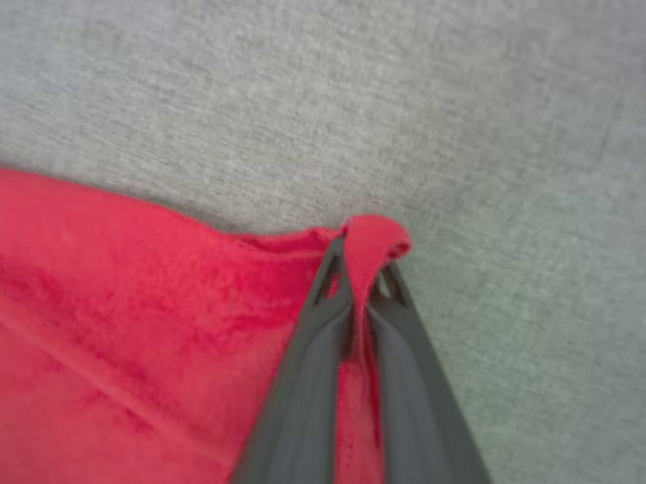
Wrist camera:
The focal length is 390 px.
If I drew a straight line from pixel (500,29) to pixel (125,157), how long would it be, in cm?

10.5 centimetres

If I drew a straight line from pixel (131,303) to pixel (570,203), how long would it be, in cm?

12.2 centimetres

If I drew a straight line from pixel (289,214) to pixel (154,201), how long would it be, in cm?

3.9 centimetres

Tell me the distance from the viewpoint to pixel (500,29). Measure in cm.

8.7 centimetres

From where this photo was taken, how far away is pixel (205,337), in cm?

10.9 centimetres

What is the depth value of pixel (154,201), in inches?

4.3 inches

